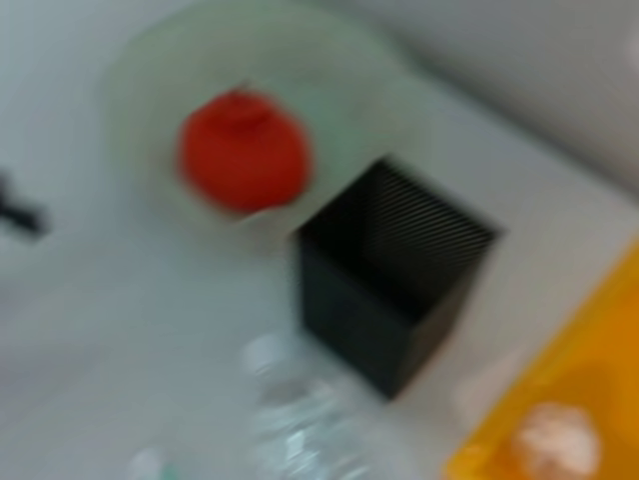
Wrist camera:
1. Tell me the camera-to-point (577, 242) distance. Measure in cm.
42.9 centimetres
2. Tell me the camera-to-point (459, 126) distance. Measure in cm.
48.6 centimetres
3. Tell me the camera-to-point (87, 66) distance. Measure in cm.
50.5 centimetres
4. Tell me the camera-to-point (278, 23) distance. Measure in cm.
52.7 centimetres
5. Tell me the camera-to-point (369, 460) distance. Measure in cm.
34.9 centimetres
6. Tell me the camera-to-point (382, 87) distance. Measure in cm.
49.8 centimetres
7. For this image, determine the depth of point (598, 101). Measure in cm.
44.8 centimetres
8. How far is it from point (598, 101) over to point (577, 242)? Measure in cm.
10.7 centimetres
